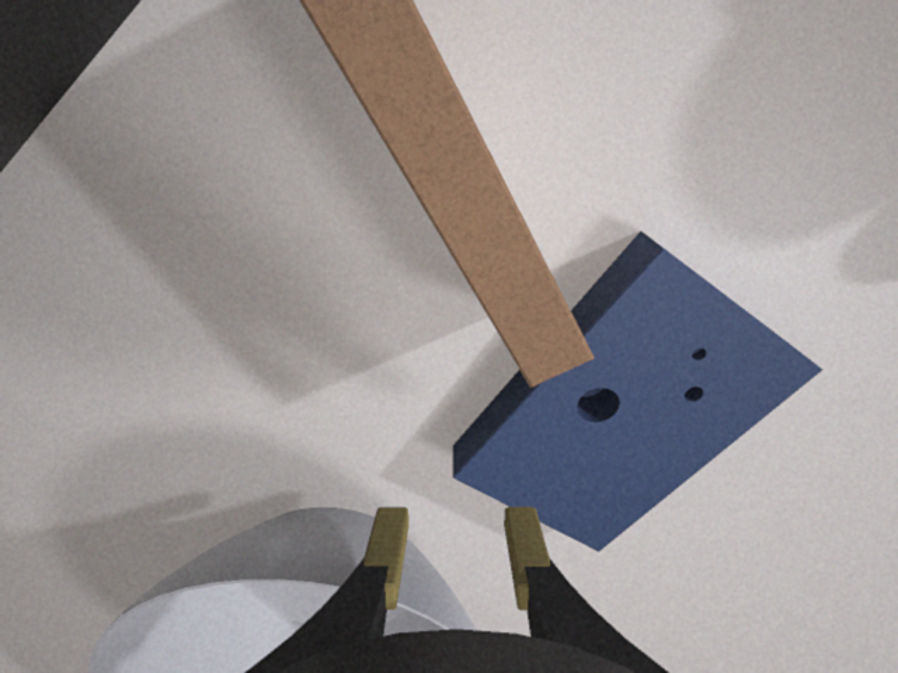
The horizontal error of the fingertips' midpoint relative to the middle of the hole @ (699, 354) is 8.1 cm.
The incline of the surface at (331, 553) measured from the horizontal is 65°.
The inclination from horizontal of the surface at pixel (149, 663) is 63°.
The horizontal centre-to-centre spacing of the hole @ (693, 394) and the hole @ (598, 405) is 3.0 cm.
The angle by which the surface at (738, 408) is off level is 0°.
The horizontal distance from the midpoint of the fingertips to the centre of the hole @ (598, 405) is 4.8 cm.
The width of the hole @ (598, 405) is 1.4 cm.
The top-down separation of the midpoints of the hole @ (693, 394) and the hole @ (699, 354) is 1.5 cm.
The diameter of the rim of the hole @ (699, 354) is 0.4 cm.
